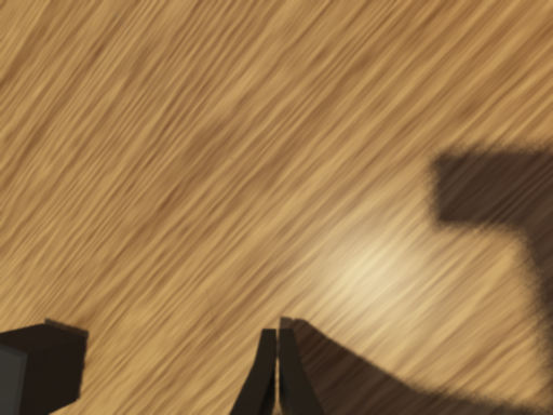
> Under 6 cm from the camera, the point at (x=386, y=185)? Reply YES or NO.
NO
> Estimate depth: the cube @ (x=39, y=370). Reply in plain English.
The distance between the lens and the cube @ (x=39, y=370) is 16.2 cm.
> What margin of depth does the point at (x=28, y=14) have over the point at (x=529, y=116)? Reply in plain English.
Measured from the camera, the point at (x=28, y=14) sits behind the point at (x=529, y=116) by 10.1 cm.
